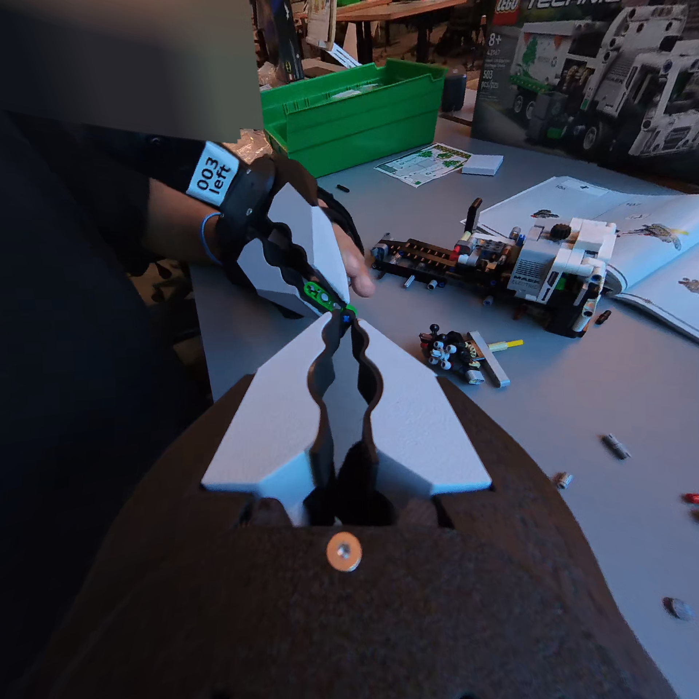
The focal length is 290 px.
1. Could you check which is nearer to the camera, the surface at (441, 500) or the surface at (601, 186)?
surface at (441, 500)
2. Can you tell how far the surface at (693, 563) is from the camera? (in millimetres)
151
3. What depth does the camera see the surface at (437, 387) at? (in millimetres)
90
